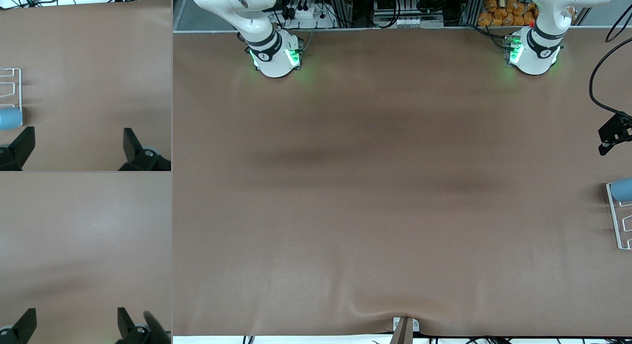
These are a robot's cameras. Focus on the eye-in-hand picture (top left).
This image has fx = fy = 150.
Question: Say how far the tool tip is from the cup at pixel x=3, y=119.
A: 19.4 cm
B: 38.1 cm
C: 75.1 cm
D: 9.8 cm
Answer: B

